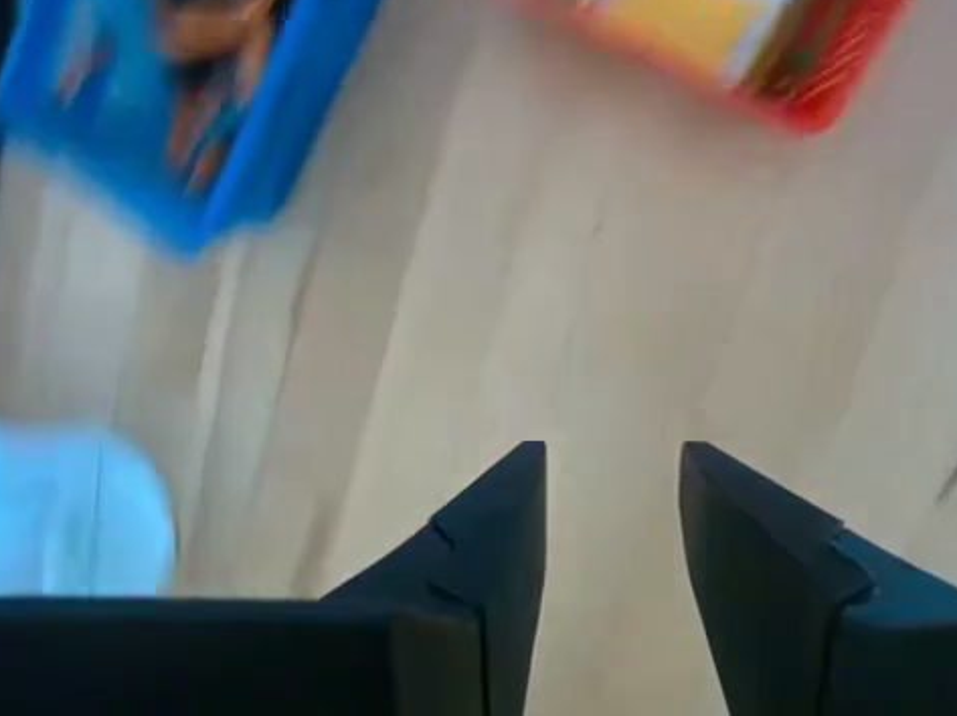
How far is the blue tray located at x=195, y=219 displaced sideways from the gripper fingers? Spell it out. Sixteen centimetres to the left
how far away is the blue tray located at x=195, y=219 from the camera in this shot
Spell it out. Twenty-seven centimetres
up or down in the picture so the gripper points at the blue tray located at x=195, y=219 Up
